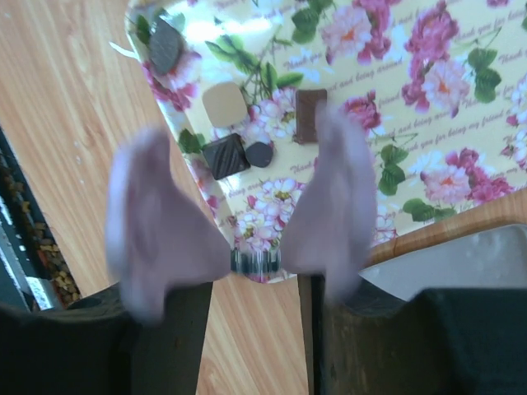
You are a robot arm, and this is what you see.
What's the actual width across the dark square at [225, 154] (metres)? 0.026 meters
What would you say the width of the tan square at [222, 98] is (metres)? 0.026 meters
